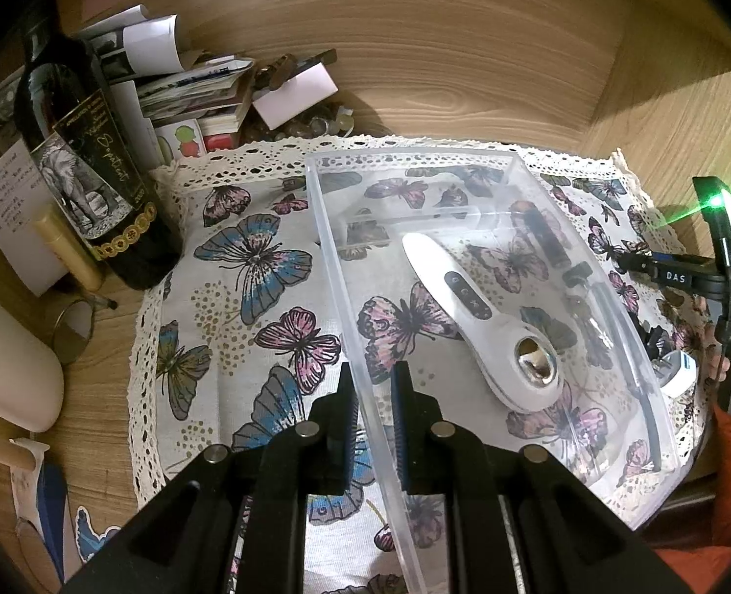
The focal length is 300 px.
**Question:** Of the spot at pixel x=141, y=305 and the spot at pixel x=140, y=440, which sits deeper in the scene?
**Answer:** the spot at pixel x=141, y=305

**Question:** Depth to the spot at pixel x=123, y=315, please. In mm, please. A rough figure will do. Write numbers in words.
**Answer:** one hundred ninety-five millimetres

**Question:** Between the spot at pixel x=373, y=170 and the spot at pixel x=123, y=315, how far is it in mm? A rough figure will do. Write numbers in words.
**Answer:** two hundred thirty-five millimetres

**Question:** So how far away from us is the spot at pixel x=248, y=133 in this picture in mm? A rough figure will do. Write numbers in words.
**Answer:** two hundred twenty-four millimetres

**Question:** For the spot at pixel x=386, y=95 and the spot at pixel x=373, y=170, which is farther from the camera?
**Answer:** the spot at pixel x=386, y=95

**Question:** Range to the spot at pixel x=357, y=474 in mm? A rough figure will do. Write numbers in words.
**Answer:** one hundred forty-five millimetres

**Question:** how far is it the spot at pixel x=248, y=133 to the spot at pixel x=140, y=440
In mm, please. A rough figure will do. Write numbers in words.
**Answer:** two hundred fifty-five millimetres

